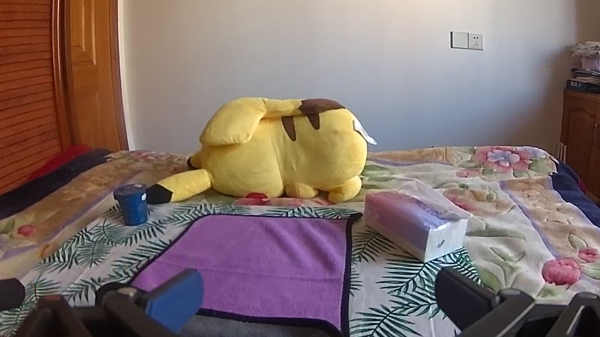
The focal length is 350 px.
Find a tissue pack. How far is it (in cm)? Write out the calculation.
Pixel: (417, 218)
Edges: (398, 245), (434, 190)
Size in pixels = sqrt((434 - 398)^2 + (245 - 190)^2) = 66 px
Physical size: about 9.6 cm
Depth = focal length * physical size / size in pixels = 350 * 9.6 / 66 = 50.9 cm
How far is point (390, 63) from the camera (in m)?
1.565
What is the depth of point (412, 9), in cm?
146.4
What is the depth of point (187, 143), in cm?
183.6
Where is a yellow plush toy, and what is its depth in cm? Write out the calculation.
Pixel: (299, 148)
Edges: (260, 98), (260, 192)
Size in pixels = 192 - 98 = 94 px
Physical size: about 20.6 cm
Depth = focal length * physical size / size in pixels = 350 * 20.6 / 94 = 76.7 cm
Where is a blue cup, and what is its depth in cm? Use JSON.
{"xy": [133, 199], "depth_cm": 56.1}
